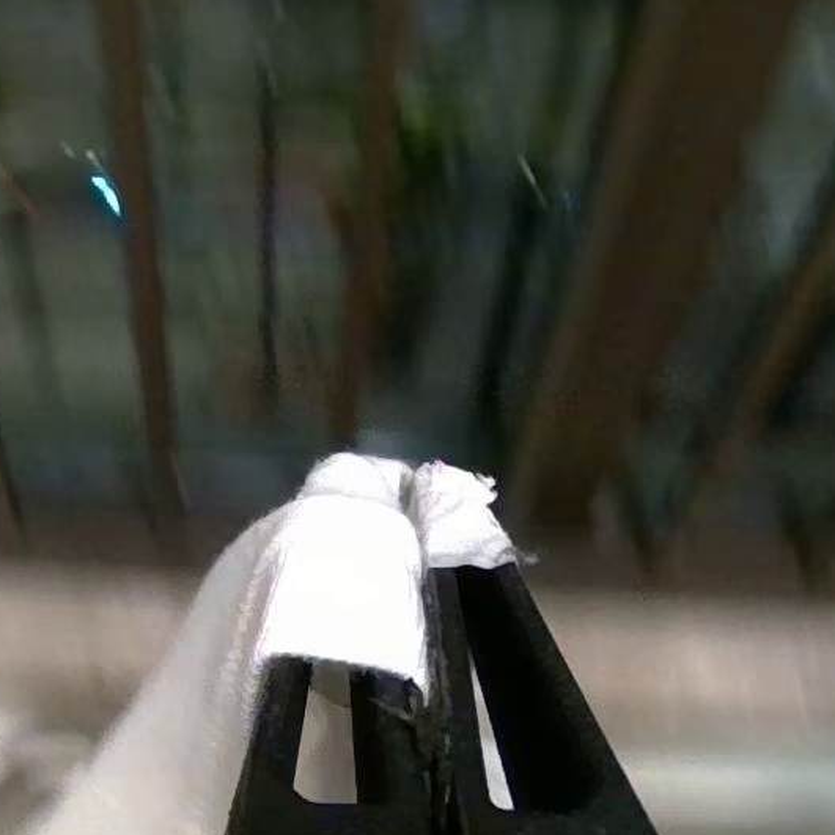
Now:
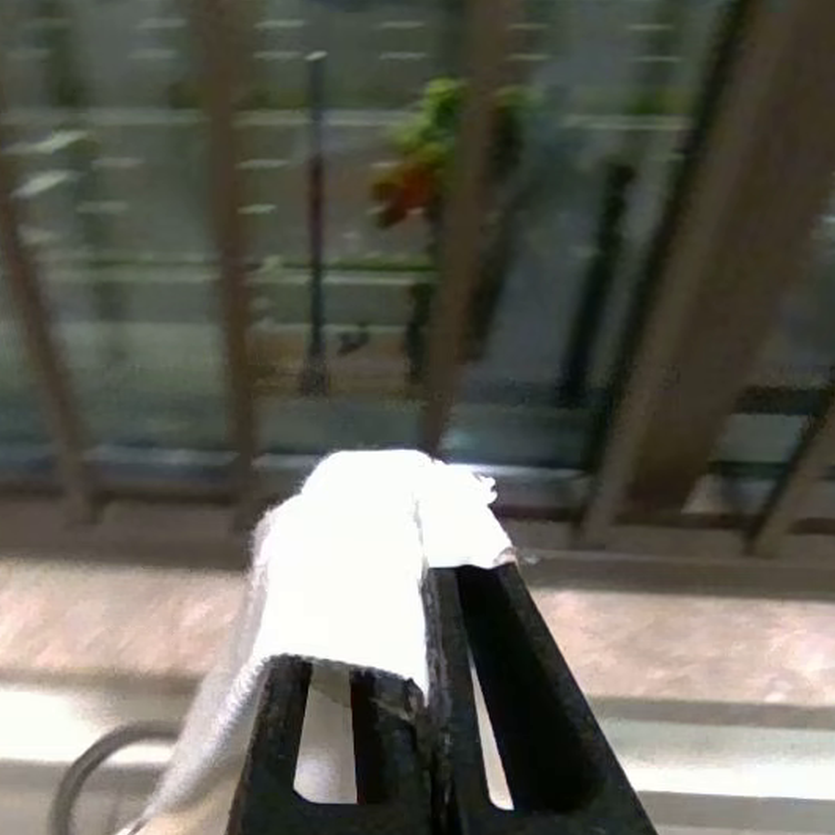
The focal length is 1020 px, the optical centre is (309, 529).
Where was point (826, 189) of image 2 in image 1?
[719, 201]
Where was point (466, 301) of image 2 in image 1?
[375, 310]
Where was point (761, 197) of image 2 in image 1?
[651, 219]
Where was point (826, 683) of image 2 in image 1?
[717, 680]
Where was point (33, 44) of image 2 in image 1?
out of view
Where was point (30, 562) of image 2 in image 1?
out of view
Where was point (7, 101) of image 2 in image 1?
out of view
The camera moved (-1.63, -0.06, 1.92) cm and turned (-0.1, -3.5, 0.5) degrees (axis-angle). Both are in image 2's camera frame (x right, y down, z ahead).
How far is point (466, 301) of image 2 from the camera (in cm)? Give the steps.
Match in image 1: (375, 310)
Lens distortion: small
Corrected for the turn = (375, 310) rotated by (0.1, 3.5, -0.5) degrees = (436, 306)
Disparity in x = 436 - 466 = -30 px
Pixels from centre = 436 - 309 = 127 px
Depth = (focal length * move right - pixels from centre * move ahead) / disparity = (1020 * (-1.63) - 127 * 1.92) / (-30) = (-1662.6 - 243.84) / (-30) = -1906.44 / (-30) = 63.5 cm
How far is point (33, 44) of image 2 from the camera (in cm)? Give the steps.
Match in image 1: out of view, so can't triangulate
Depth ~ 54.8 cm
